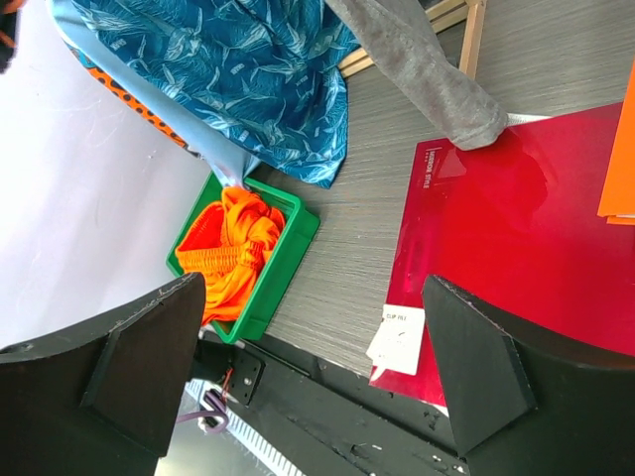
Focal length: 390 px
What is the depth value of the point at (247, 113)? 659 mm from the camera.
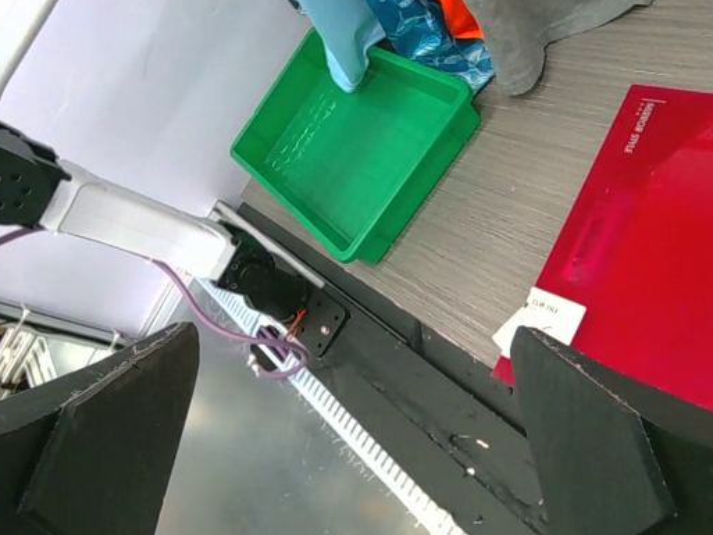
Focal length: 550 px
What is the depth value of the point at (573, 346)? 483 mm from the camera.
